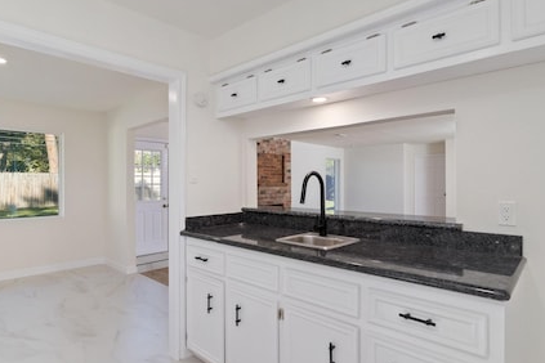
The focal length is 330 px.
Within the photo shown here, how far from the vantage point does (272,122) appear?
8.99 ft

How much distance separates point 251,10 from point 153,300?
10.2 ft

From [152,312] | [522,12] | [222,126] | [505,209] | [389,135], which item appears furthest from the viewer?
[389,135]

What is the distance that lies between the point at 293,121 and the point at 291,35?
0.64 meters

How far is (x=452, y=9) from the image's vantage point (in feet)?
5.11

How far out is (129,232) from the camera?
15.3ft

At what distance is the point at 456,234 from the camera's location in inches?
70.7

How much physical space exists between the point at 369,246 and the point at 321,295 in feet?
1.49

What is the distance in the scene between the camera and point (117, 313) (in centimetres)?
321

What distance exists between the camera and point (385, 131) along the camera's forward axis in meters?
3.72

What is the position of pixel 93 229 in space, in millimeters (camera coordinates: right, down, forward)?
(-2907, 779, 5090)

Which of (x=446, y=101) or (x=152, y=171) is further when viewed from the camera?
(x=152, y=171)

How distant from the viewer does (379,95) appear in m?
2.12

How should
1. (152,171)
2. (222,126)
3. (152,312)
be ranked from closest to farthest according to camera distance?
(222,126) → (152,312) → (152,171)

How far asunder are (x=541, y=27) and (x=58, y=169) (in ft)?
18.2

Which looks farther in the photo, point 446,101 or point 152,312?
point 152,312

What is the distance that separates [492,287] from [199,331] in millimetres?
1874

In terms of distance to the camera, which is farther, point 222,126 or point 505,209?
point 222,126

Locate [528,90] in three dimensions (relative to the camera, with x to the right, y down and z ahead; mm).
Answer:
(1186, -424, 1608)

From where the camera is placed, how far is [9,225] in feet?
14.1

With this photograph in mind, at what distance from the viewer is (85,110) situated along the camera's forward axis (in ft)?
16.2

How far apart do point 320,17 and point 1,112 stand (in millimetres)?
4517

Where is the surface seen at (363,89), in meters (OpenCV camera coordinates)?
(0.52, -0.54, 1.94)
